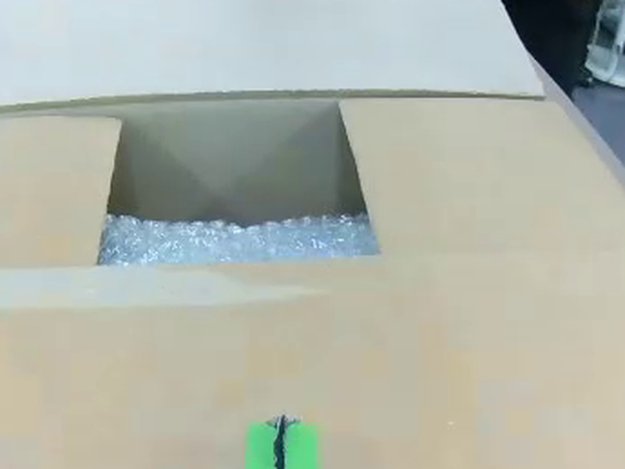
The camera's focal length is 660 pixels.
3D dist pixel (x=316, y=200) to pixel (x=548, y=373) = 19.8cm
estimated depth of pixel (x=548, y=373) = 18.2cm
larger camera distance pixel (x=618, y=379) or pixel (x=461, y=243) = Pixel (x=461, y=243)
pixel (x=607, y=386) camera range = 18.0cm
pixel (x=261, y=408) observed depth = 16.8cm
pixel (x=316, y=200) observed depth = 35.8cm
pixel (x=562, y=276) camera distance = 21.4cm
